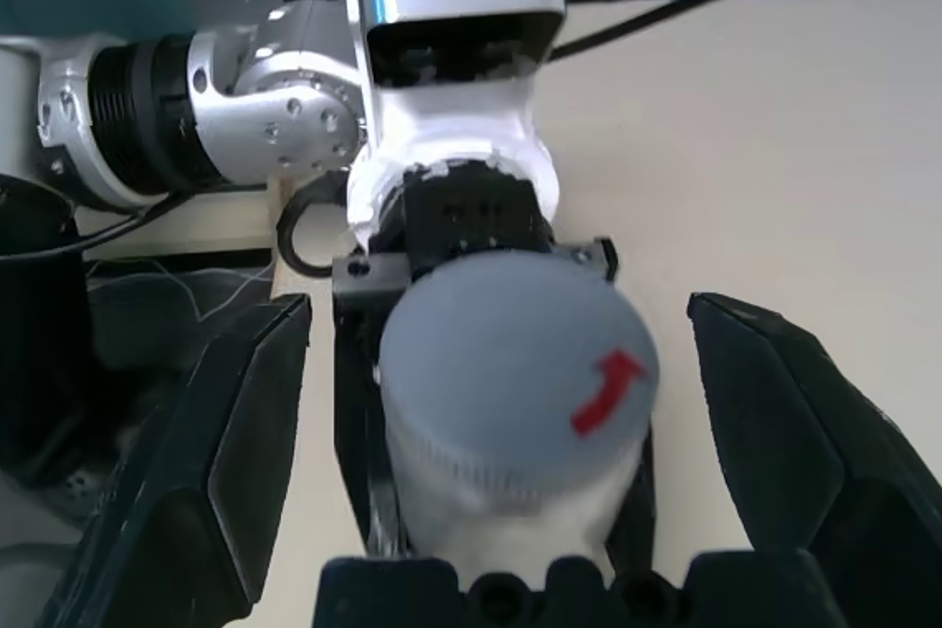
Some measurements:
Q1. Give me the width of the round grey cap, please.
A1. Best guess: 47 mm.

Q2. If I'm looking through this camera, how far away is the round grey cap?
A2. Its depth is about 111 mm.

